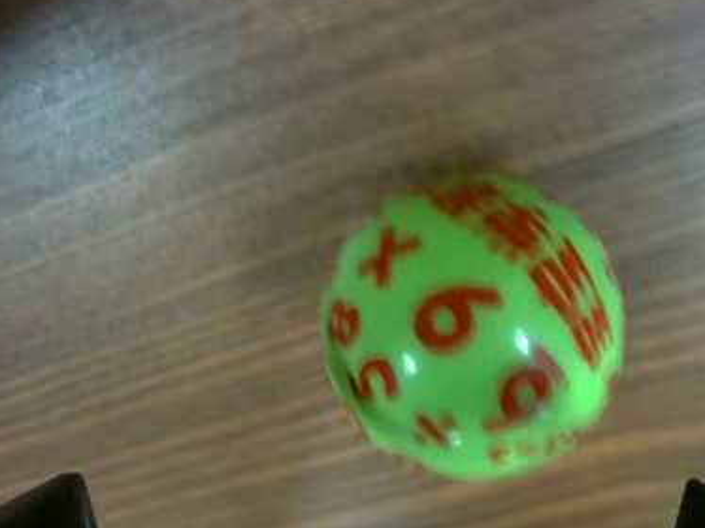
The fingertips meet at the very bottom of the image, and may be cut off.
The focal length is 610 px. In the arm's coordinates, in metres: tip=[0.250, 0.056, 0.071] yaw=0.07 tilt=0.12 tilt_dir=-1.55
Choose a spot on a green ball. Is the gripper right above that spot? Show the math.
Green ball: at (475, 310)
Where the gripper would land: (402, 418)
Offset right in the picture: about 0.012 m
Offset up in the picture: about 0.020 m
Picture right, in the arm's axes = (cos(yaw), sin(yaw)) = (cos(0.07), sin(0.07)) = (0.998, 0.070)
Picture up, in the arm's axes = (-sin(yaw), cos(yaw)) = (-0.070, 0.998)
Move = offset right * picture right + offset up * picture up = 0.012 * (0.998, 0.070) + 0.020 * (-0.070, 0.998) = (0.011, 0.021) m
Target = tip + move = (0.250, 0.056) + (0.011, 0.021) = (0.261, 0.077) m
Distance to move = sqrt(0.011^2 + 0.021^2) = 0.024 m
Lined up (within 0.02 m)? 0.024 >= 0.02, so no
